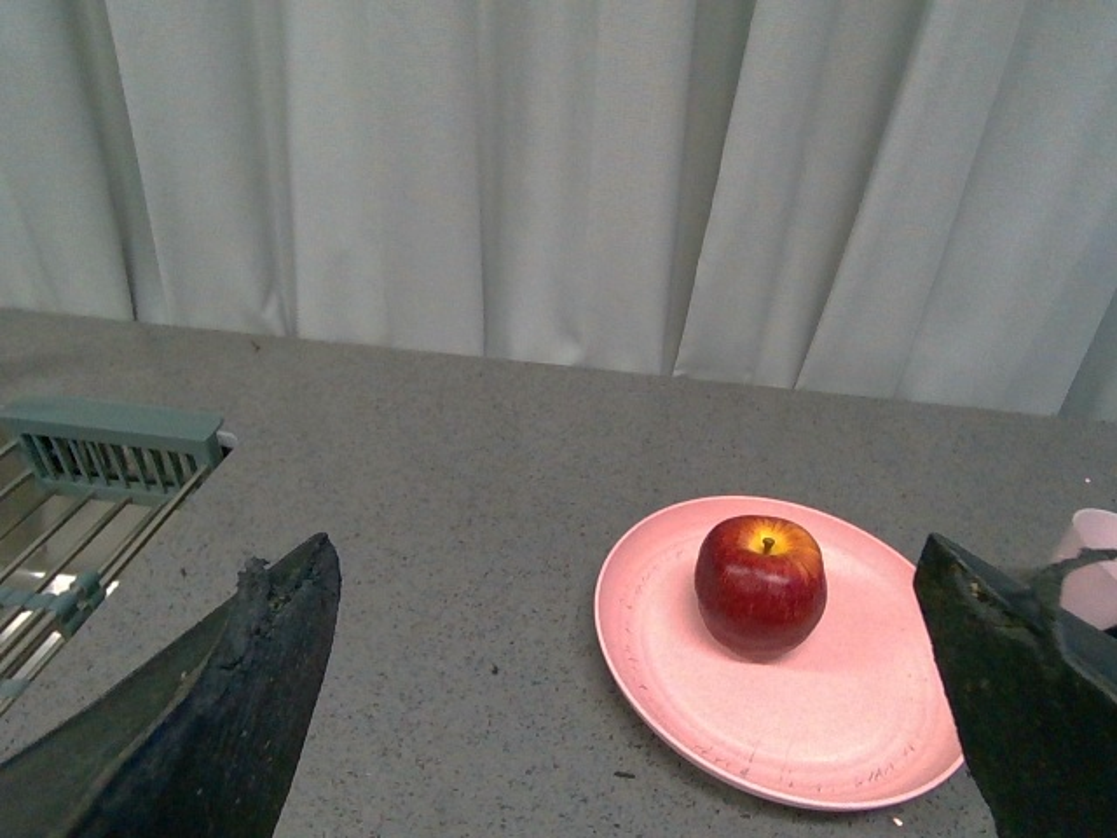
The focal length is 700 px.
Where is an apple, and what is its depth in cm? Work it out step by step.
Position in the image: (758, 571)
Edges: (760, 515), (760, 659)
Apparent span = 659 - 515 = 144 px
Actual span ≈ 8.4 cm
Depth = focal length · actual span / apparent span = 700 · 8.4 / 144 = 40.8 cm
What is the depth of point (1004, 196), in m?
0.611
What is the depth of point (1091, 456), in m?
0.655
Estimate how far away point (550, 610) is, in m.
0.459
